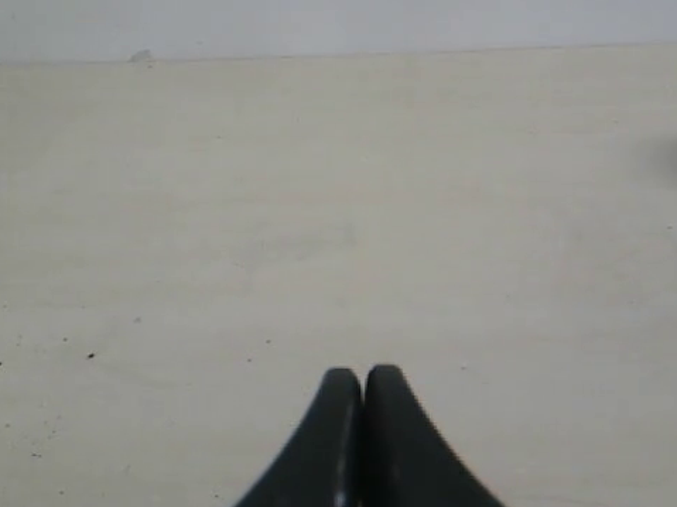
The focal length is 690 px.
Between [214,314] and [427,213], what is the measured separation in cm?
15.4

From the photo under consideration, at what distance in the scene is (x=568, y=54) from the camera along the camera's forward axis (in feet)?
2.122

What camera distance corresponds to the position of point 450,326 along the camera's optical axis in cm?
36.9

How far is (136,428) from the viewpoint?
13.10 inches

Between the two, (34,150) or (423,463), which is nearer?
(423,463)

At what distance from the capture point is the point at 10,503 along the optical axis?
0.306m

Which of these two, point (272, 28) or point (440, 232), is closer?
point (440, 232)

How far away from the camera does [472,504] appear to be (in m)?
0.077

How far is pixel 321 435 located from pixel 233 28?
2.039 ft

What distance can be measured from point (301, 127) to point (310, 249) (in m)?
0.165

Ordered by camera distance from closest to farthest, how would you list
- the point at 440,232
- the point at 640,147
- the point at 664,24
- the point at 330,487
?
1. the point at 330,487
2. the point at 440,232
3. the point at 640,147
4. the point at 664,24

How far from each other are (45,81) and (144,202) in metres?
0.261

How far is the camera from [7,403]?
0.352m

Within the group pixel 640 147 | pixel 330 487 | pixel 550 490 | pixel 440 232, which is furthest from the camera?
pixel 640 147

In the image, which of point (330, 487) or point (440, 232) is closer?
point (330, 487)

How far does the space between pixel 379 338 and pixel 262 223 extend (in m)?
0.133

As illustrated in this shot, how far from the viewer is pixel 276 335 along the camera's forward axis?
374 mm

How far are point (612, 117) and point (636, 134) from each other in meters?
0.030

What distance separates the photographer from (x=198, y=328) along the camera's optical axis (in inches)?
15.07

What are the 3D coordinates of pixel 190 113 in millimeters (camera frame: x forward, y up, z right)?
(594, 119, -126)

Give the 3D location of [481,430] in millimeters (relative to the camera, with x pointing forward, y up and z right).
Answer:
(316, -80, 65)

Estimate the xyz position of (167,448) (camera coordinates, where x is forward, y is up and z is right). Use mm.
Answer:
(322, -88, -77)

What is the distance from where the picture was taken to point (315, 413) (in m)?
0.099
